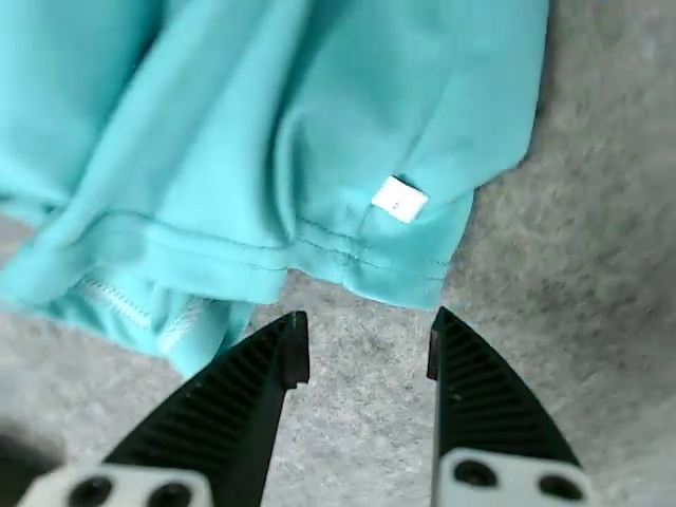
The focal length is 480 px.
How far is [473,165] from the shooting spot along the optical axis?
0.162 meters

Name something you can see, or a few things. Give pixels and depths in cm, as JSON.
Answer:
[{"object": "teal shirt", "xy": [264, 127], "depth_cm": 14.4}, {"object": "small white tag", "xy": [398, 200], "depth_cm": 16.6}]

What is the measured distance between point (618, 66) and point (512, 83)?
0.121 feet

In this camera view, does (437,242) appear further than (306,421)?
No

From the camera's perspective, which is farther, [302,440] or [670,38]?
[302,440]

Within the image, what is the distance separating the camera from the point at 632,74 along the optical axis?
0.158m

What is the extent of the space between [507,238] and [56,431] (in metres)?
0.214

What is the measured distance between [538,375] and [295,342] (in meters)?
0.122

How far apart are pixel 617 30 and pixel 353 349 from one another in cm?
14.6

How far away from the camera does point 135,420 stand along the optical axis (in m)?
0.218

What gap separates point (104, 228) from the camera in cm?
14.9

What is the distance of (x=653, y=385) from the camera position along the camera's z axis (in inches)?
7.60

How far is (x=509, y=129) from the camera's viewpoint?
0.160 m

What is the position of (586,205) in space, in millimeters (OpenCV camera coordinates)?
(93, -15, 173)

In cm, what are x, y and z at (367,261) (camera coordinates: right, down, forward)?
(1.5, 0.5, 17.3)

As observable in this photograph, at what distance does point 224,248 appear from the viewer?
0.156 m

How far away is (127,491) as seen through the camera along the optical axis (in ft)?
0.231

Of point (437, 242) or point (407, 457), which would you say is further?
point (407, 457)
